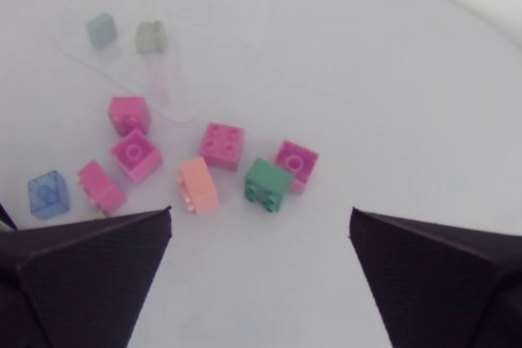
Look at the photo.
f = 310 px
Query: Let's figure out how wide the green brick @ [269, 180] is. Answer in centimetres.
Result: The physical width of the green brick @ [269, 180] comes out to 3.1 cm.
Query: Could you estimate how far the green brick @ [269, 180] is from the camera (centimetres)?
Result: Measured from the camera, the green brick @ [269, 180] is 21.7 cm away.
